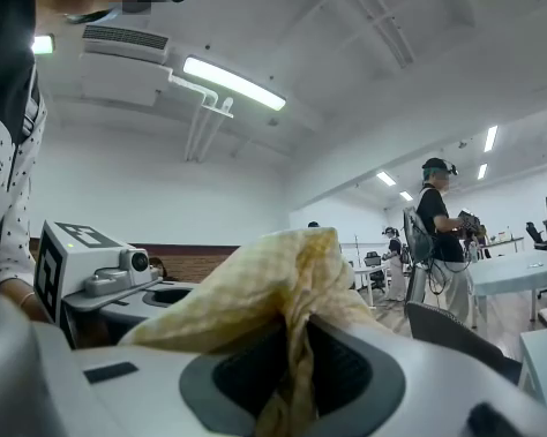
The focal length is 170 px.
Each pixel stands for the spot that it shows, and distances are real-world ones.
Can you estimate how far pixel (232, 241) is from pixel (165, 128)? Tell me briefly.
From pixel (165, 128) to pixel (232, 241) it is 2.34 m.
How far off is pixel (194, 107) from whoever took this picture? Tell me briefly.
The camera sees pixel (194, 107) at a depth of 2.58 m.
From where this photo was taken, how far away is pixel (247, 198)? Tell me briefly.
Pixel (247, 198) sits 3.48 m from the camera.
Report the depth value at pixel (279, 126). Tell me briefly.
The camera sees pixel (279, 126) at a depth of 3.09 m.
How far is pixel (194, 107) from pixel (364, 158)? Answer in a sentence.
Measured in 3D, the distance from pixel (194, 107) to pixel (364, 158) is 2.84 m.
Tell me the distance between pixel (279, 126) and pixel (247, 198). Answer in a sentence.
A string stretched from pixel (279, 126) to pixel (247, 198) would measure 1.51 m.
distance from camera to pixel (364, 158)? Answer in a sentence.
From where the picture was taken, pixel (364, 158) is about 2.44 m away.
